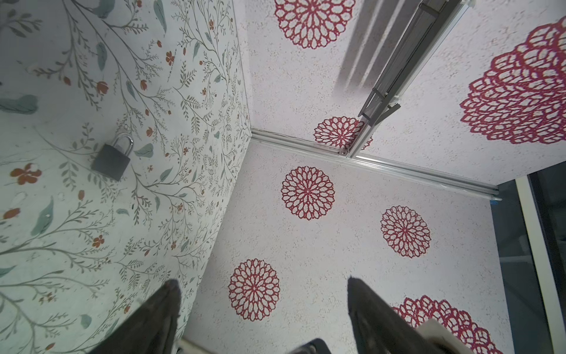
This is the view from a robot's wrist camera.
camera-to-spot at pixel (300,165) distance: 81.9 cm.
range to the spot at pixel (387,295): 63.7 cm.
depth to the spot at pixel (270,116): 75.9 cm.
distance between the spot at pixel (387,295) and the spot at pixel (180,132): 75.2 cm.
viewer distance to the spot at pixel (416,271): 66.1 cm.
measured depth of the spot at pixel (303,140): 82.6 cm.
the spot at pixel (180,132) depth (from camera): 33.8 cm.
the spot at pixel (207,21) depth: 34.3 cm.
